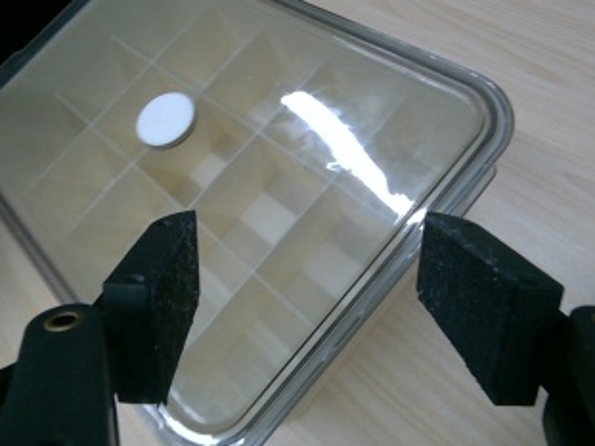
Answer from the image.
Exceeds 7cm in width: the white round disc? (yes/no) No
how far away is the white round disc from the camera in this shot 23cm from the camera.
